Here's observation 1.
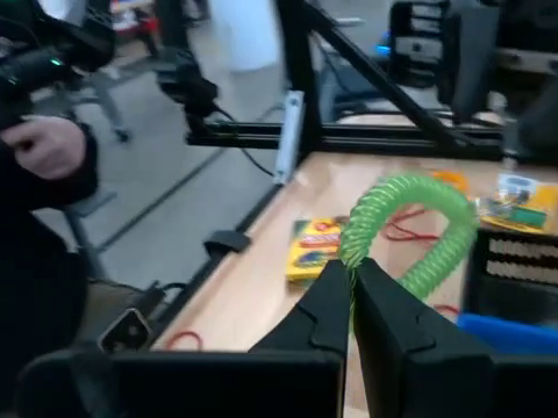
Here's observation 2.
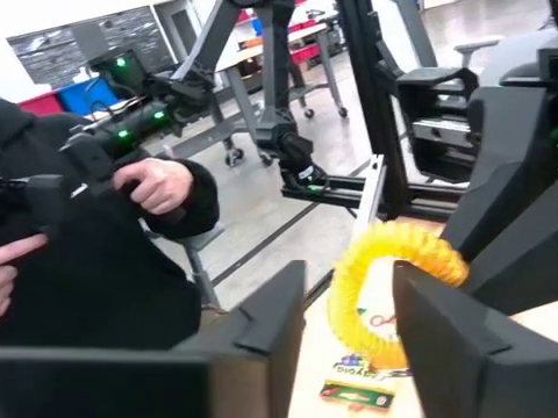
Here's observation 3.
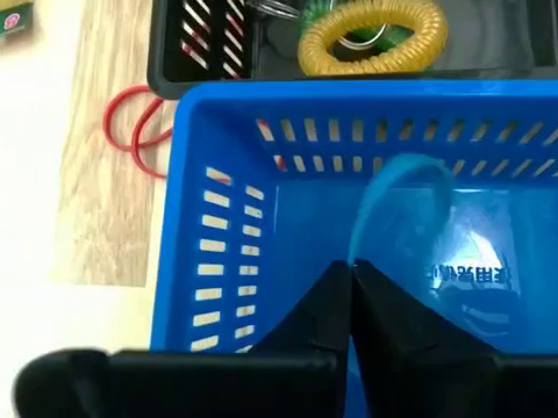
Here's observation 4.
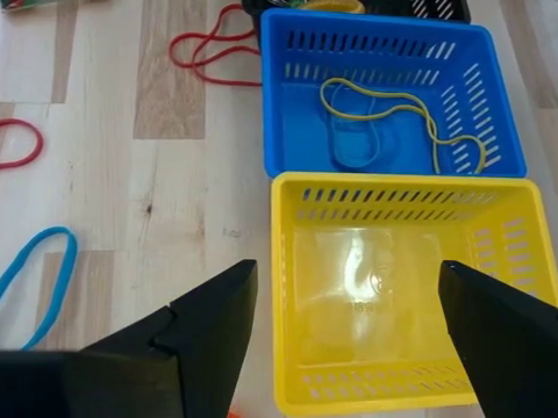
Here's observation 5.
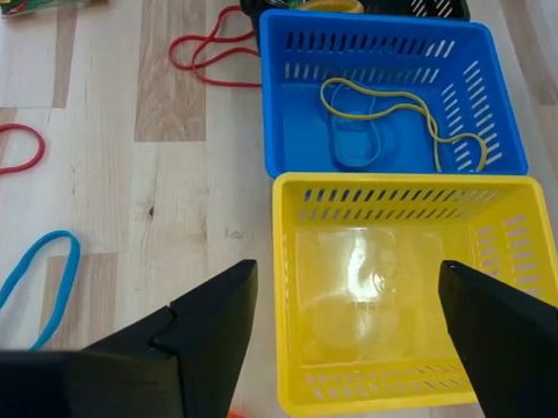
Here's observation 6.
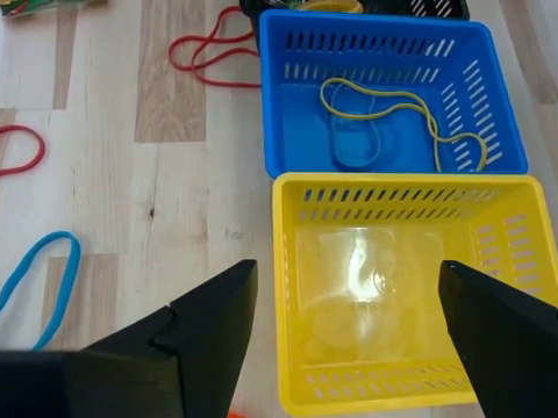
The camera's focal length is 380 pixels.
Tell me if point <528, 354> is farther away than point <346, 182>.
no

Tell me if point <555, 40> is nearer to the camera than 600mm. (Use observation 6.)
yes

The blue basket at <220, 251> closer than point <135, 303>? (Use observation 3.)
yes

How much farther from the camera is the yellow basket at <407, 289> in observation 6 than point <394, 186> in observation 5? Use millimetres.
36

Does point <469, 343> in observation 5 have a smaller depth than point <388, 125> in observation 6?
yes

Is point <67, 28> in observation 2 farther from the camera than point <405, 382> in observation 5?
yes

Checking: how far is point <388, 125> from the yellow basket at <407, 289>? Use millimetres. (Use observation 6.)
120

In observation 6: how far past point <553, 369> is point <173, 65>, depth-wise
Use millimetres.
222

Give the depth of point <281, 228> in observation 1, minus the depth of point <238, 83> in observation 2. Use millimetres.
-2877

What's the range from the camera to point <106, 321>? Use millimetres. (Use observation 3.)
161

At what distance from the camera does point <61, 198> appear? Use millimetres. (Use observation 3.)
174

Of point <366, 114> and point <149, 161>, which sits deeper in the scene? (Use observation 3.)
point <149, 161>

